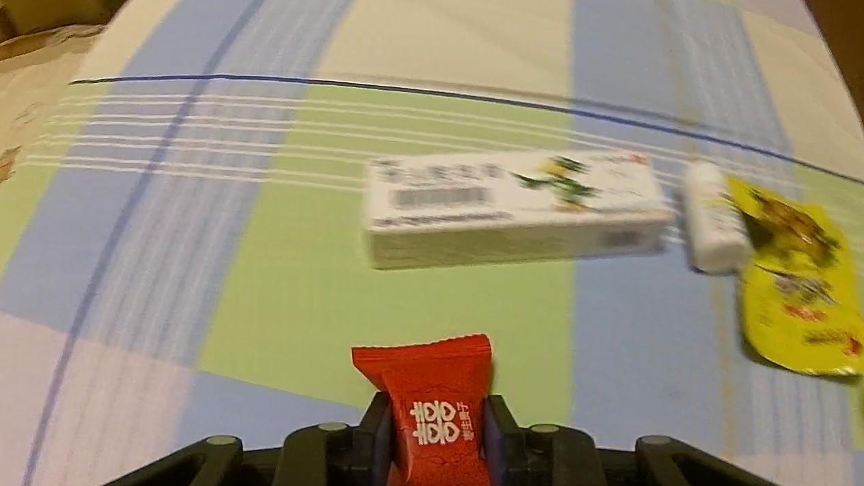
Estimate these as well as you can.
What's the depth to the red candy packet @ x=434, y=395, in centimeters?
I'd estimate 14.3 centimeters.

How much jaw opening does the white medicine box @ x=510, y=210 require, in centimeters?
About 4.7 centimeters, judging by the image.

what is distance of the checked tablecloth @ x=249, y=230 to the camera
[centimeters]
That's 22.3 centimeters.

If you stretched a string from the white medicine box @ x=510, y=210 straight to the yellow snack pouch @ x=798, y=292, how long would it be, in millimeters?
143 millimeters or so.

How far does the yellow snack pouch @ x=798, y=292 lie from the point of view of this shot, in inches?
7.7 inches from the camera.

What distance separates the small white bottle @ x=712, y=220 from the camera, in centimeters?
Maybe 20.2 centimeters.

